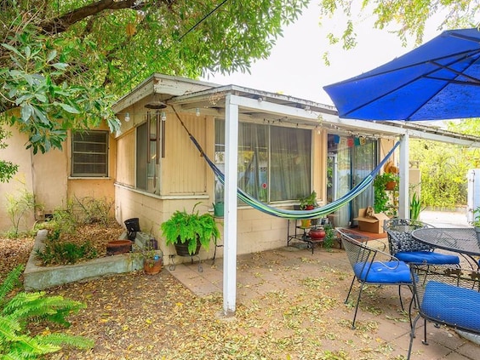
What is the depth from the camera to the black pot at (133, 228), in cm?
515.2
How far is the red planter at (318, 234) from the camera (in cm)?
503.5
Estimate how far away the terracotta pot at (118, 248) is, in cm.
427.0
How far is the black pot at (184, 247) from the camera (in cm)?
406.6
